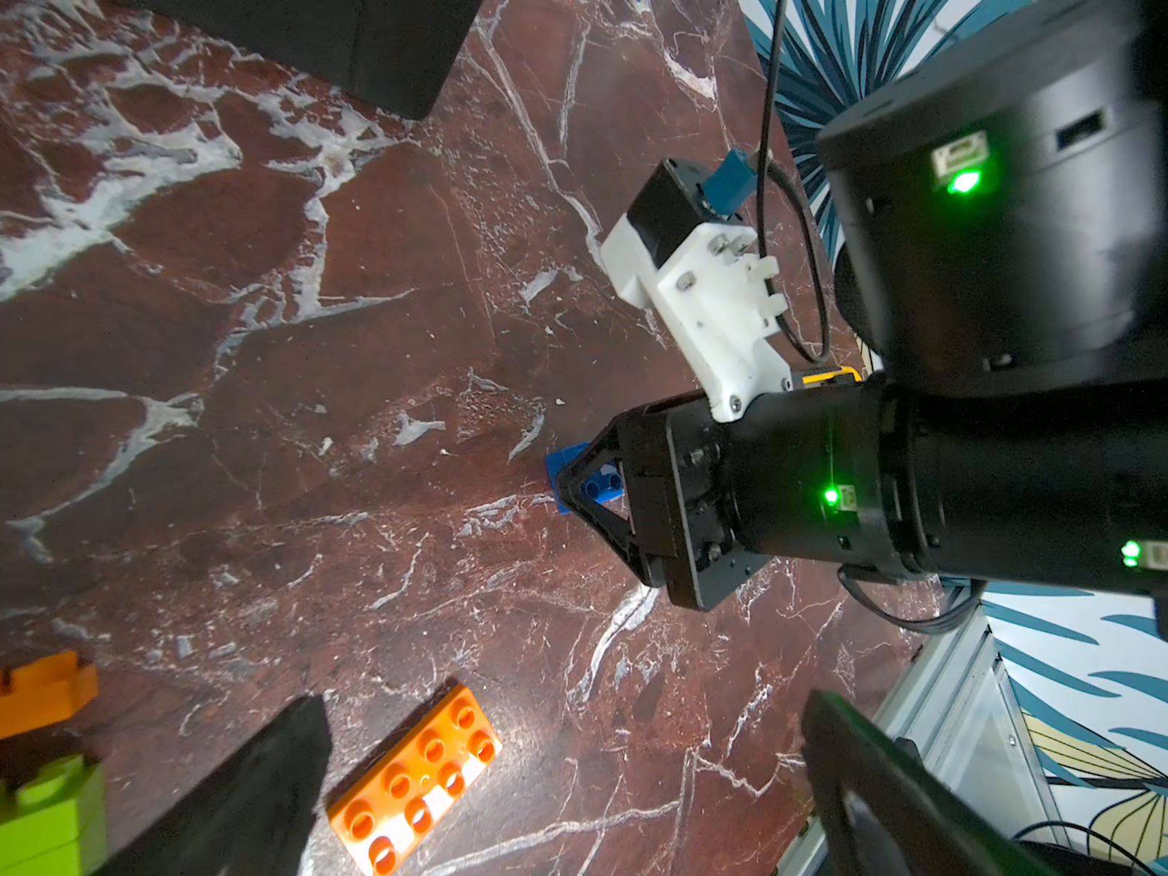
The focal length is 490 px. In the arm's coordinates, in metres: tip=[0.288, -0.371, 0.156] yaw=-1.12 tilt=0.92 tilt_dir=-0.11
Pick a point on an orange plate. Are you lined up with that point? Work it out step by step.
Orange plate: at (393, 807)
Where the gripper would land, going straight down: (375, 644)
Offset right in the picture ≈ 0.010 m
Offset up in the picture ≈ -0.056 m
Picture right, in the arm's axes = (cos(yaw), sin(yaw)) = (cos(-1.12), sin(-1.12)) = (0.436, -0.900)
Picture up, in the arm's axes = (-sin(yaw), cos(yaw)) = (0.900, 0.436)
Move = offset right * picture right + offset up * picture up = 0.010 * (0.436, -0.900) + (-0.056) * (0.900, 0.436) = (-0.046, -0.033) m
Goal = tip + move = (0.288, -0.371) + (-0.046, -0.033) = (0.242, -0.404) m
Distance to move = sqrt((-0.046)^2 + (-0.033)^2) = 0.057 m
Lined up (within 0.02 m)? 0.057 >= 0.02, so no
